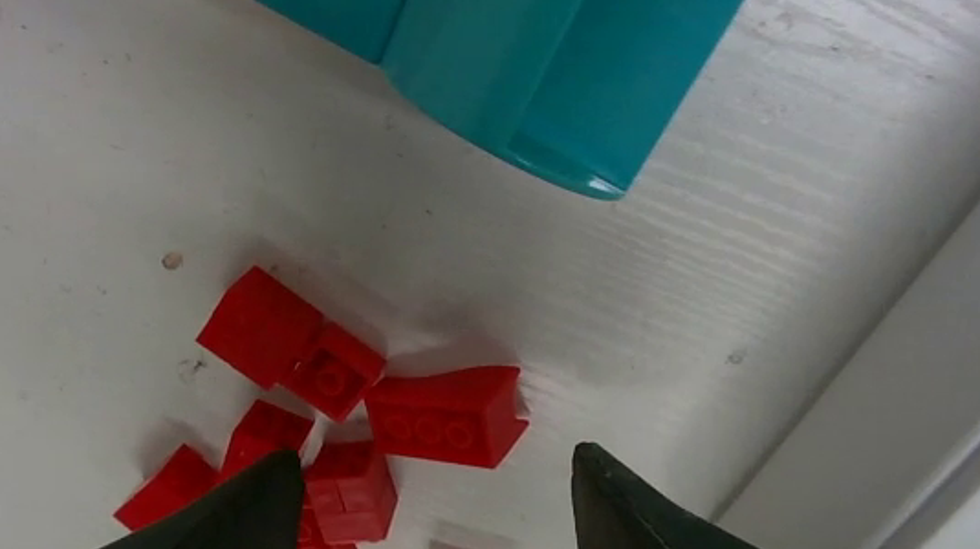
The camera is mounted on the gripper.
the small red lego at x=451, y=418 camera depth - 6 inches.
